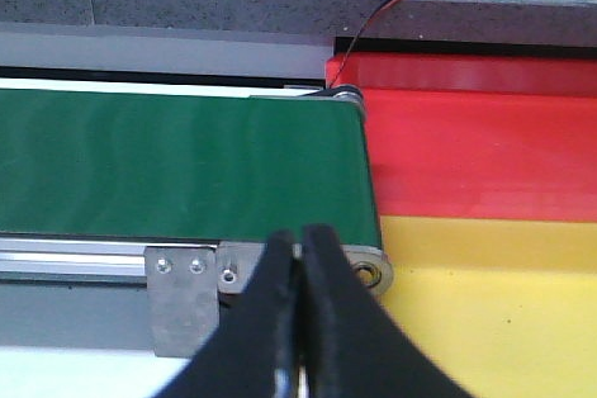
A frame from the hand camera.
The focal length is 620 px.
> Robot, is the yellow tray at 568,323 under 0.54m from your finger tips? Return a boolean.
True
> I'm aiming for the red tray at 481,137: left or right from here?
Right.
> After going 0.2m forward, am I still short of the red tray at 481,137? Return a boolean.
True
